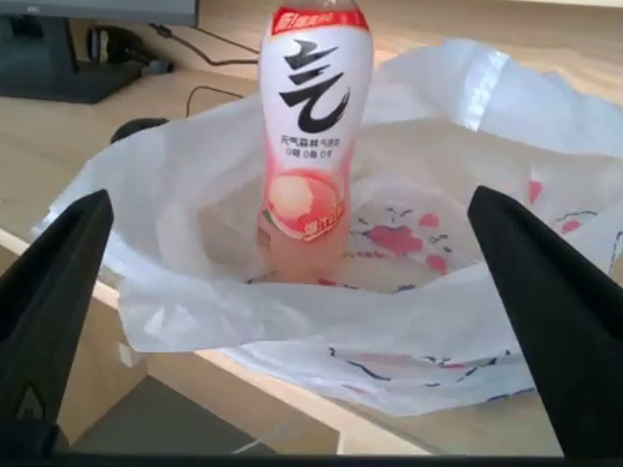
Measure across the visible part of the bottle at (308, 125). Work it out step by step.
True size ≈ 5.1 cm
Opposite edges: (264, 125), (356, 126)
Apparent size = √((356 − 264)² + (126 − 125)²) = 92 px
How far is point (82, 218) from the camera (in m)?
0.10
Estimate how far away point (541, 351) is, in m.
0.09
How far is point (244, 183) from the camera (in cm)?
38.0
